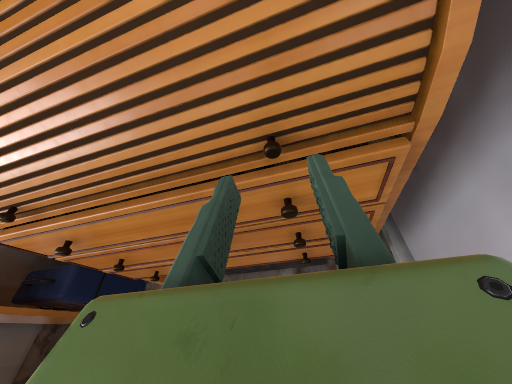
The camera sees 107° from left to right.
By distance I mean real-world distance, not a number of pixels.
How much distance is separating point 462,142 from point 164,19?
1.340ft

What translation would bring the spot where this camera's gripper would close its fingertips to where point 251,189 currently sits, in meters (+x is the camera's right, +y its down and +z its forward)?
(-0.017, 0.011, 0.086)

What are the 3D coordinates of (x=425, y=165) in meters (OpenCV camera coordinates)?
(0.334, -0.052, 0.376)

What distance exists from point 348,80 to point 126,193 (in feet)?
0.936

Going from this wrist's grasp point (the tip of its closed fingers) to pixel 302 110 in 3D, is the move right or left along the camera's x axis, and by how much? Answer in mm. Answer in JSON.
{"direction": "right", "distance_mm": 32}

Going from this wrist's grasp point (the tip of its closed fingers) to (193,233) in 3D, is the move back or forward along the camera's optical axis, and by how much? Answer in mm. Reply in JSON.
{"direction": "back", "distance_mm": 53}

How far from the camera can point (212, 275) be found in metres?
0.088

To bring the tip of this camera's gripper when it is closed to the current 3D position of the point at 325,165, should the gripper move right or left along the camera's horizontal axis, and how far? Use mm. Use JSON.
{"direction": "right", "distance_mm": 28}

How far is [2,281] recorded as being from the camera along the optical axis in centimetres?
85.6

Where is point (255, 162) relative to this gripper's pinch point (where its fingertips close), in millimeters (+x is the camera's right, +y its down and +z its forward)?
(-12, -19, 70)

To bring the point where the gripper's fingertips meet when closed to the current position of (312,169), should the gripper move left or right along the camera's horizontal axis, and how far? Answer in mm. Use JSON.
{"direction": "right", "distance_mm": 21}

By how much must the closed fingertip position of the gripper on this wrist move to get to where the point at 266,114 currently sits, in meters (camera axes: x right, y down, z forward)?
(-0.002, -0.059, 0.034)

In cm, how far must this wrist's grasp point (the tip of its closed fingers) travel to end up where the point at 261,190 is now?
9.3

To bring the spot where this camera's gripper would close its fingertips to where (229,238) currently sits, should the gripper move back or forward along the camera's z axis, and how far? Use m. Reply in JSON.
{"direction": "back", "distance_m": 0.037}

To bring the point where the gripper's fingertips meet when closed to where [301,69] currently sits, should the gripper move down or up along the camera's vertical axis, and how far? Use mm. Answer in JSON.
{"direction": "up", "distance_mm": 87}

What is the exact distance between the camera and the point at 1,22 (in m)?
0.175

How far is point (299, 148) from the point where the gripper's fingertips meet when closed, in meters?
0.075

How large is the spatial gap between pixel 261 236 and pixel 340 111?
244mm

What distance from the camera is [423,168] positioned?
383 millimetres

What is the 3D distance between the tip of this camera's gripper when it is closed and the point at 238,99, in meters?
0.079
